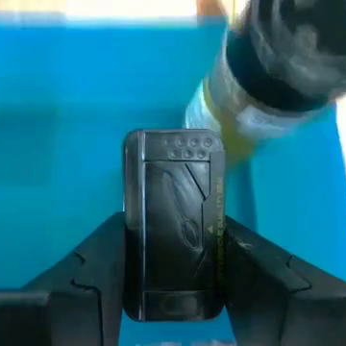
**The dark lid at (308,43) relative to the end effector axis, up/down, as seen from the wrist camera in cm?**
5.9 up

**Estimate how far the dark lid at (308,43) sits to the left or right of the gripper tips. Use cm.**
3.4 right

